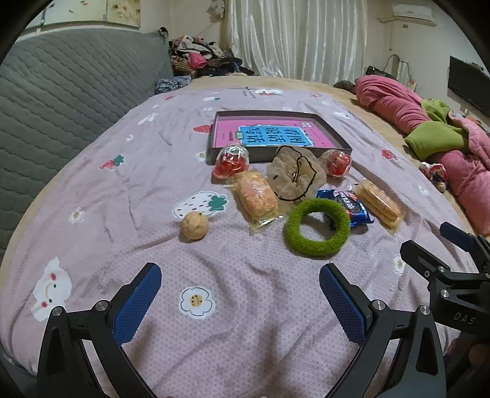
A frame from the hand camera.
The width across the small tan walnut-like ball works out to 3.4 cm.
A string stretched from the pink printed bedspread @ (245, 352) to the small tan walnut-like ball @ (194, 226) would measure 15.0 cm.
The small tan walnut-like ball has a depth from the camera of 21.9 cm.
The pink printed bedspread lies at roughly 13.2 cm from the camera.
